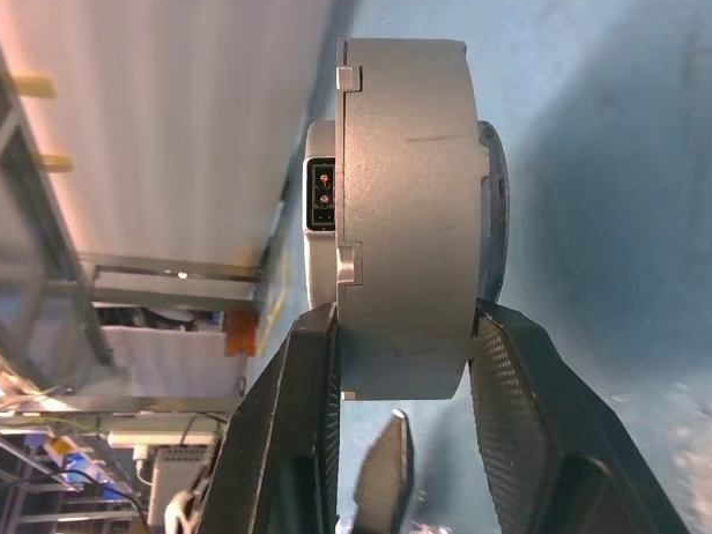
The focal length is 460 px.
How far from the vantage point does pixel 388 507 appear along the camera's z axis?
22.0 cm

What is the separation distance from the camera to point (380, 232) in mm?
83

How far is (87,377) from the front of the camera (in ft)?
3.074

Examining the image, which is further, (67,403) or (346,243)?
(67,403)

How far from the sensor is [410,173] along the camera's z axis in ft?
0.276

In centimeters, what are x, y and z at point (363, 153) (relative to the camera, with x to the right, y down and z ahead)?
(0.1, -2.1, 8.5)

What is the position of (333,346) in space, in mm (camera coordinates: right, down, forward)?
(-4, 14, 79)

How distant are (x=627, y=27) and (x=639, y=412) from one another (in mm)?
115

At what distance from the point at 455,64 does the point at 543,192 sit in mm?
90

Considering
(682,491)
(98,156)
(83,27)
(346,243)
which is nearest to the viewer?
(346,243)

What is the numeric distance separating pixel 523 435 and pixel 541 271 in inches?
4.30

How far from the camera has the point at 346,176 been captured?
0.085 m

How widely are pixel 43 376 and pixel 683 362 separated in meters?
0.963

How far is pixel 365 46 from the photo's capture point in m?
0.098

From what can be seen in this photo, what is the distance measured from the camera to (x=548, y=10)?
0.581ft

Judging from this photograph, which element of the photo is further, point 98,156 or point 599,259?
point 98,156

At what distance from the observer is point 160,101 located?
2.237 ft

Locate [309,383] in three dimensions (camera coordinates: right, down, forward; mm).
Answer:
(-7, 18, 70)

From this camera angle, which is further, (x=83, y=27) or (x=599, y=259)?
(x=83, y=27)

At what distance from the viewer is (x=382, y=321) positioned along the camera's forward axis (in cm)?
8.7

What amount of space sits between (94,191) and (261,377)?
2.901ft

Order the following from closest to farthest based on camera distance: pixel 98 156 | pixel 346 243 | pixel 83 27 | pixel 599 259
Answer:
pixel 346 243 → pixel 599 259 → pixel 83 27 → pixel 98 156
